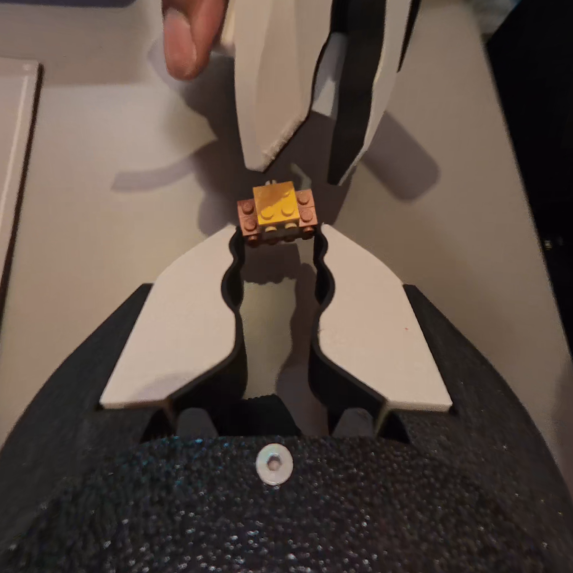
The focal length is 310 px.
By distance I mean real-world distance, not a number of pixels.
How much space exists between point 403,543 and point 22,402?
157mm

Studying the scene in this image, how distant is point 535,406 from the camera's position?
194 millimetres

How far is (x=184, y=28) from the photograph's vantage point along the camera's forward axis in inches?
3.13

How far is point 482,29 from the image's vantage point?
1.293 meters

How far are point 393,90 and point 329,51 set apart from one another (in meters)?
0.112

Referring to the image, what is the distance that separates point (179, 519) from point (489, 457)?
0.170 feet

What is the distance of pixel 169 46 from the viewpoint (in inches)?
3.28

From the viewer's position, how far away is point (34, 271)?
0.468 ft

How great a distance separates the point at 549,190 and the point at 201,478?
0.909 feet

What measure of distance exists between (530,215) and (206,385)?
25.8 cm

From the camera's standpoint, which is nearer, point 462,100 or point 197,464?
point 197,464

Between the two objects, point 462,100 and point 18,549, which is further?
point 462,100

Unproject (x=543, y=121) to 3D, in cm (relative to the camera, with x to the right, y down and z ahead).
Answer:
(18.3, -12.0, 21.4)

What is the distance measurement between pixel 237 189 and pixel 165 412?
138mm

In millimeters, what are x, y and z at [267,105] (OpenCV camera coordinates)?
(-6, -52, 81)

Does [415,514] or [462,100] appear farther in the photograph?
[462,100]

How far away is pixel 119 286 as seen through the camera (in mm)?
150

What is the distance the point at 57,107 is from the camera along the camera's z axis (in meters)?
0.157

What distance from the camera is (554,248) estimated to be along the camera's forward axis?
220mm

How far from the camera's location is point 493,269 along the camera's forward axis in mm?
206

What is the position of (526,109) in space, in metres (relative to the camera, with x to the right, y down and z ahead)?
(0.181, -0.137, 0.225)
